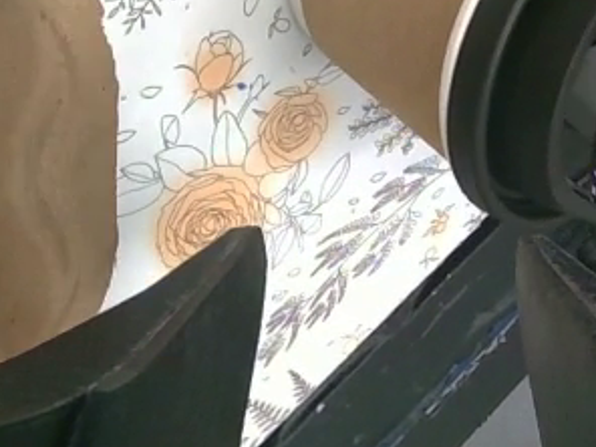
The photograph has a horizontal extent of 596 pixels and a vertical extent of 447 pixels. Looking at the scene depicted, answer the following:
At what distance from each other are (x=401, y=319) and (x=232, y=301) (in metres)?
0.247

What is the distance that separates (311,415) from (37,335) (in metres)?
0.213

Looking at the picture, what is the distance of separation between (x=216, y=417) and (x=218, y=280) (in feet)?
0.061

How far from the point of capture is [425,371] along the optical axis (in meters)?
0.389

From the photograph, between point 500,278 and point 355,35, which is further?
point 500,278

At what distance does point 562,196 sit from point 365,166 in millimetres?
129

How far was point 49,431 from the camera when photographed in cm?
6.2

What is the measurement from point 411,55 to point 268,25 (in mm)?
78

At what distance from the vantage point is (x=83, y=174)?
0.147 m

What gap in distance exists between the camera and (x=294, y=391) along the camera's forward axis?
33.8 cm

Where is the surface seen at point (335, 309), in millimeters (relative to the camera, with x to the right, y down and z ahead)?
(16, 34, 325)

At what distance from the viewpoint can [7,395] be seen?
0.078m

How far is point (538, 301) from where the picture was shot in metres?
0.118

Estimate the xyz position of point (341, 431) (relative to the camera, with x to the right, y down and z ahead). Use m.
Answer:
(0.021, 0.096, 0.376)

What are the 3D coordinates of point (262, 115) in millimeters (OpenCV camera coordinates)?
(-11, -35, 259)

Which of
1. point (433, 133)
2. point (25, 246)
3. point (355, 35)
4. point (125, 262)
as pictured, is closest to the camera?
point (25, 246)

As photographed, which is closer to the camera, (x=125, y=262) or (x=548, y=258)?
(x=548, y=258)

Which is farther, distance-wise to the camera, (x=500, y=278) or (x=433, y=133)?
(x=500, y=278)

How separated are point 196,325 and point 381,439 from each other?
1.031 feet

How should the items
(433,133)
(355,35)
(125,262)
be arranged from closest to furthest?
(433,133) → (355,35) → (125,262)

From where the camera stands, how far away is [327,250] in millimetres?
307

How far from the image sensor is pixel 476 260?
36.9 centimetres

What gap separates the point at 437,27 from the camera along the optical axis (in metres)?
0.168
